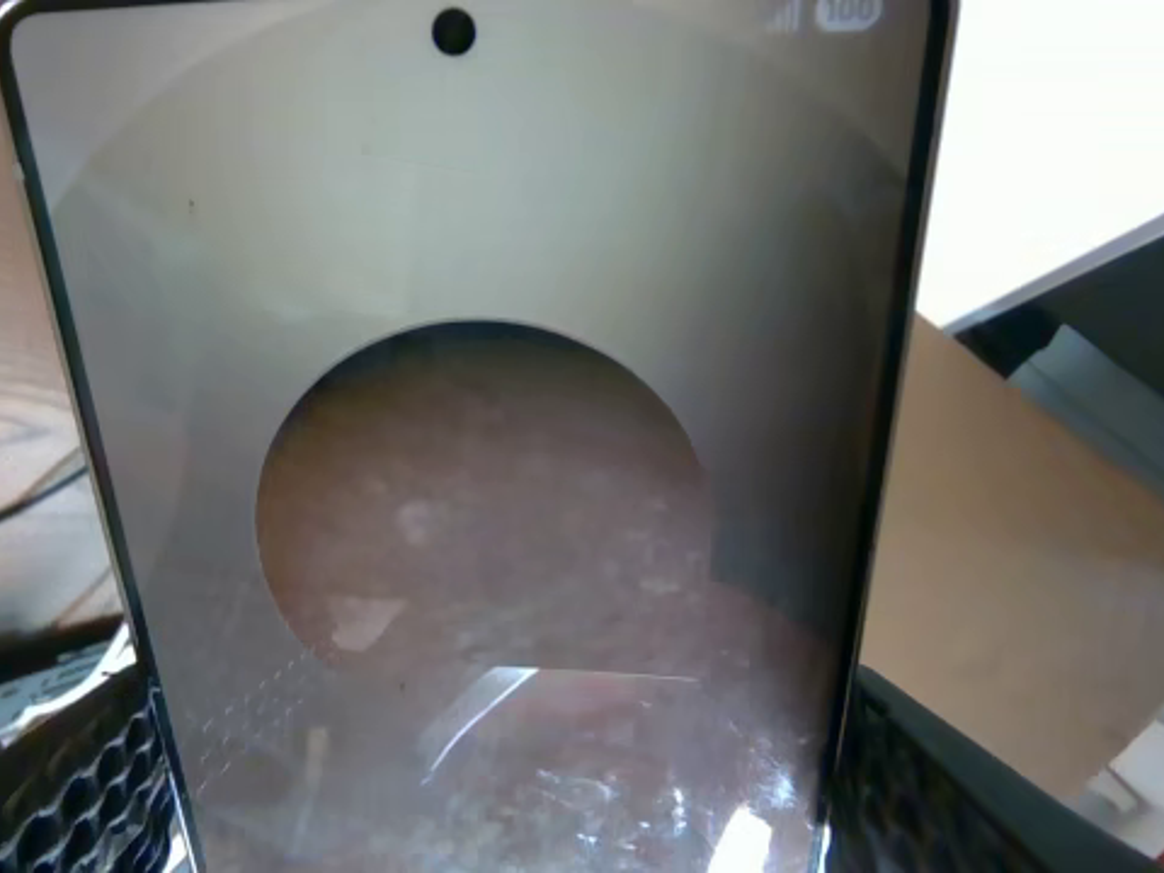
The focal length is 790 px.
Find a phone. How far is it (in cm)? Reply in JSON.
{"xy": [481, 246], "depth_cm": 7.2}
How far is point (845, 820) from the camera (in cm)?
9.1
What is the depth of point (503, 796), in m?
0.10
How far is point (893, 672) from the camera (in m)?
0.84
